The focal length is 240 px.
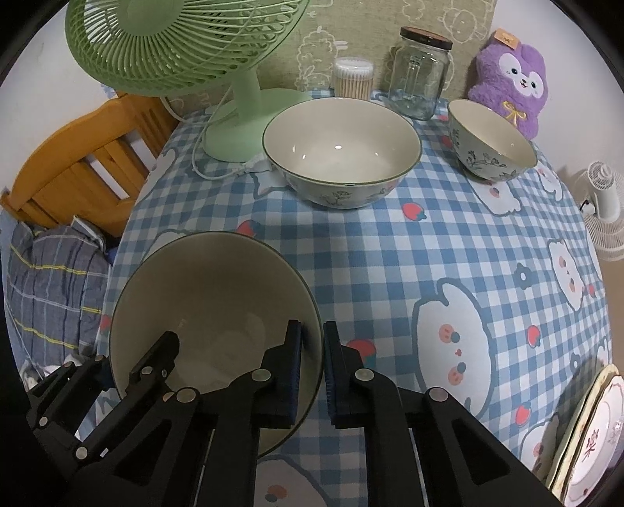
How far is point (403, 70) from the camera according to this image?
0.708 ft

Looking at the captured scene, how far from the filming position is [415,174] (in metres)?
0.234

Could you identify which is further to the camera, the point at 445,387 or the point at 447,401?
the point at 445,387

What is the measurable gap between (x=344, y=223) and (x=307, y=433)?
0.580ft

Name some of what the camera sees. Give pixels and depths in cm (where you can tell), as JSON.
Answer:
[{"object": "green desk fan", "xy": [183, 50]}, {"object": "glass jar", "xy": [419, 78]}, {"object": "smaller floral bowl", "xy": [491, 144]}, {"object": "purple plush", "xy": [511, 86]}, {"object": "cotton swab tub", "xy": [353, 78], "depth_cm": 24.2}]

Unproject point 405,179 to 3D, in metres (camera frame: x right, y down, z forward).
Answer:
(0.103, -0.095, 0.232)

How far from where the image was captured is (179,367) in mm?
134

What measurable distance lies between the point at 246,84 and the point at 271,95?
80 mm

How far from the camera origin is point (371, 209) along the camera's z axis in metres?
0.217

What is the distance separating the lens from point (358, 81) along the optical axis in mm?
246

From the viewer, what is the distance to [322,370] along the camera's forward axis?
0.325ft

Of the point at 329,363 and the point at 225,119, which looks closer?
the point at 329,363

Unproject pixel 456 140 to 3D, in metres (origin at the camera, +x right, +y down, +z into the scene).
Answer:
(0.160, -0.139, 0.200)

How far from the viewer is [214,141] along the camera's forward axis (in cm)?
25.8

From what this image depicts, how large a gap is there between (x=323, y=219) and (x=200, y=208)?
0.130 metres

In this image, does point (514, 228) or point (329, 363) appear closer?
point (329, 363)

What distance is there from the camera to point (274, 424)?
0.064 meters

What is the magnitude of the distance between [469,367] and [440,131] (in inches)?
12.08
